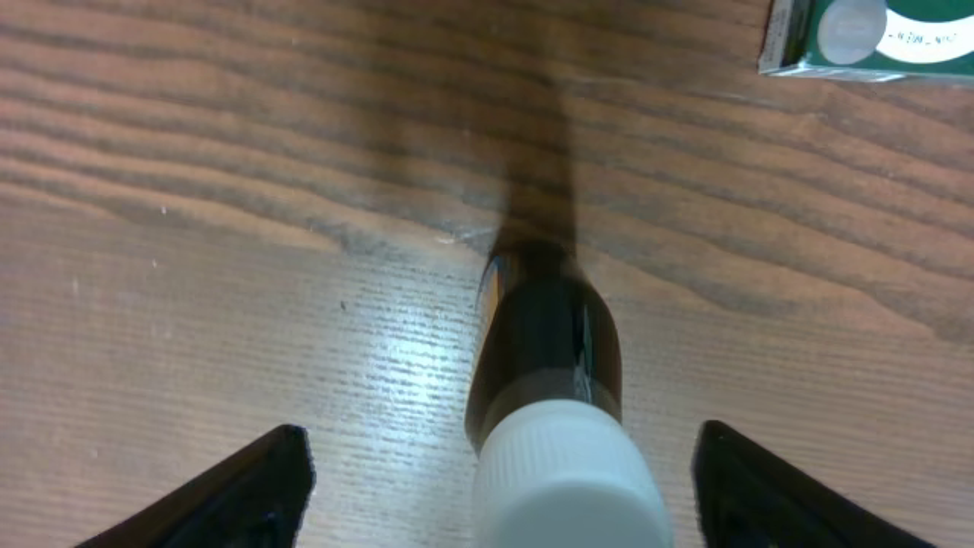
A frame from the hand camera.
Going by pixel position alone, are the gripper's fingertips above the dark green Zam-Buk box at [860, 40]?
No.
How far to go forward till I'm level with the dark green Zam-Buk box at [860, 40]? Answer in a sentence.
In the gripper's forward direction, the gap from the tips to the dark green Zam-Buk box at [860, 40] measures 77 mm.
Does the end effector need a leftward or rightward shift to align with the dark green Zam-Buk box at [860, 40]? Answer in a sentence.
For alignment with the dark green Zam-Buk box at [860, 40], the direction of travel is right.
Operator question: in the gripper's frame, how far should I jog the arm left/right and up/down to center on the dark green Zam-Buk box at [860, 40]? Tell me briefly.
Go 101 mm to the right and 71 mm up.
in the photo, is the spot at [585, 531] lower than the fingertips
Yes.
